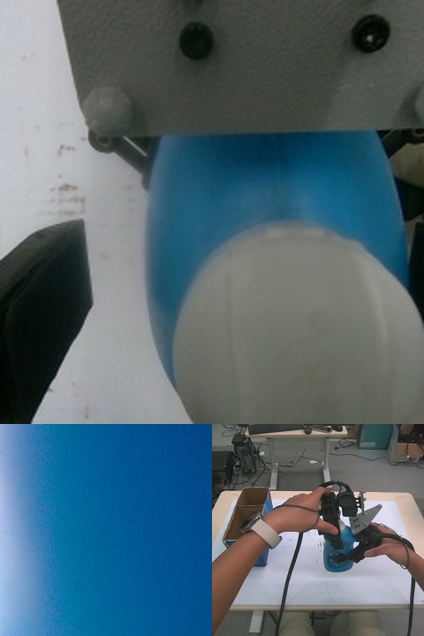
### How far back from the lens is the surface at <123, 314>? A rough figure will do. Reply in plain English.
The estimated depth of the surface at <123, 314> from the camera is 34 cm.

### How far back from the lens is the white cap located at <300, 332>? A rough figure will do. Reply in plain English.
The estimated depth of the white cap located at <300, 332> from the camera is 5 cm.

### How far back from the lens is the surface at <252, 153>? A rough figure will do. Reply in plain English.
The estimated depth of the surface at <252, 153> from the camera is 6 cm.

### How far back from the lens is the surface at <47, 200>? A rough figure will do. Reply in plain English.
The estimated depth of the surface at <47, 200> from the camera is 34 cm.

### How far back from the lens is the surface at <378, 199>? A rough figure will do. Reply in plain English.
The estimated depth of the surface at <378, 199> from the camera is 8 cm.

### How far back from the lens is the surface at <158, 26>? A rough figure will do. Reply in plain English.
The estimated depth of the surface at <158, 26> from the camera is 5 cm.

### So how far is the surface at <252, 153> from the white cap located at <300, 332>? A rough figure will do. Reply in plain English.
The straight-line distance between the surface at <252, 153> and the white cap located at <300, 332> is 3 cm.

